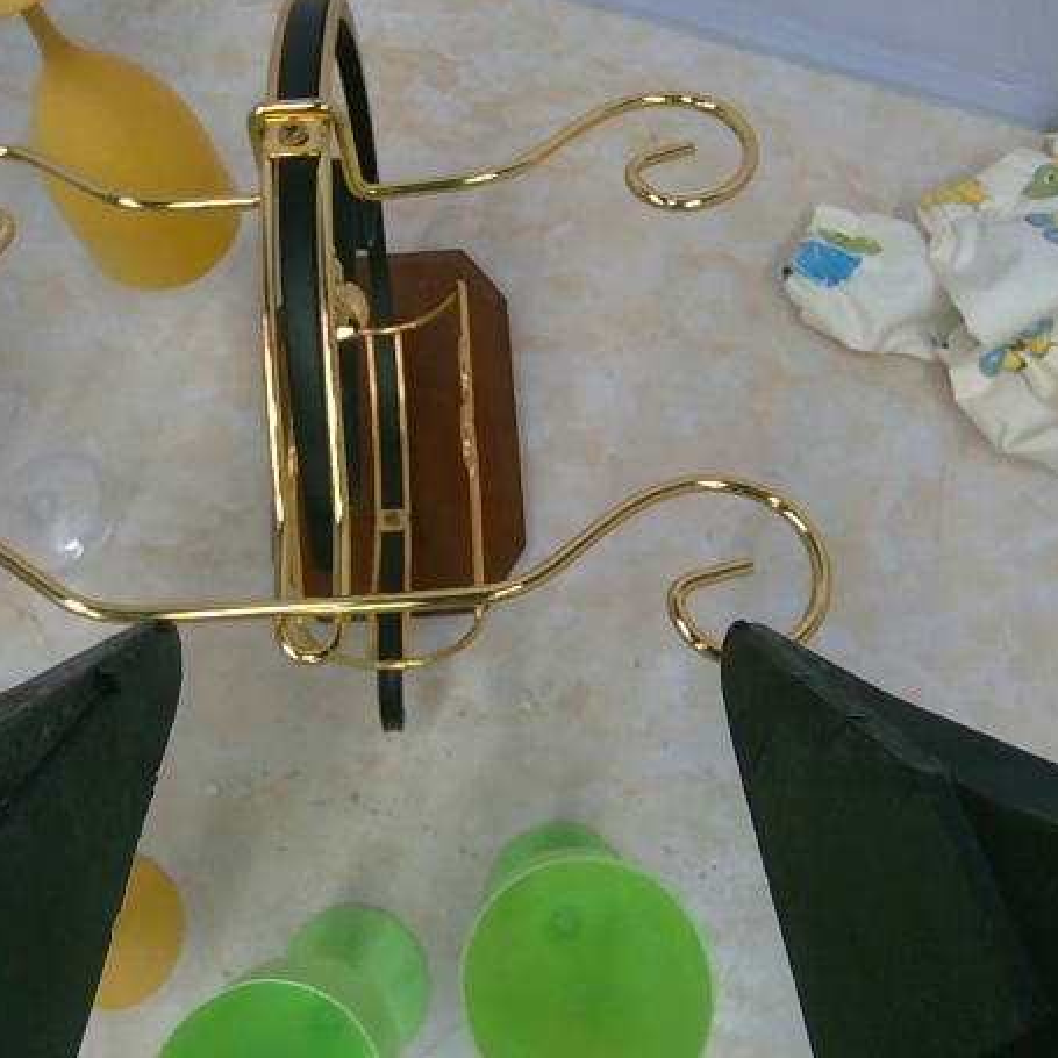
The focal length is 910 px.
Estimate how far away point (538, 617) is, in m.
0.494
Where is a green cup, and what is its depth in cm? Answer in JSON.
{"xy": [584, 959], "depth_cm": 30.6}
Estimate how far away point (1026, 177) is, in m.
0.502
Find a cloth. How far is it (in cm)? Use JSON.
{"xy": [1056, 280], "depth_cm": 45.9}
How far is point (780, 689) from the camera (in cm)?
12.1
